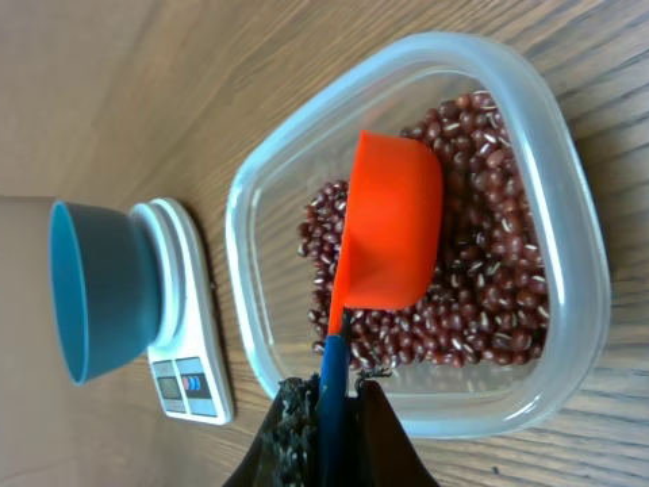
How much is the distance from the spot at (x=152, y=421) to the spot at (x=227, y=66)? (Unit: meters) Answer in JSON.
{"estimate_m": 0.457}
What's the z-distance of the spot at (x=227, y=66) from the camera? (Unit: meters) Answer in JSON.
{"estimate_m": 0.361}
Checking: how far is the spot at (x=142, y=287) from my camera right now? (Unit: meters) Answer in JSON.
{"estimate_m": 0.382}
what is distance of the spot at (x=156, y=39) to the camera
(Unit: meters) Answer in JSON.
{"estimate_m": 0.488}
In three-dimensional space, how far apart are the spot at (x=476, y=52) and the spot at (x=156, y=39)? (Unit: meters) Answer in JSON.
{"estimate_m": 0.475}
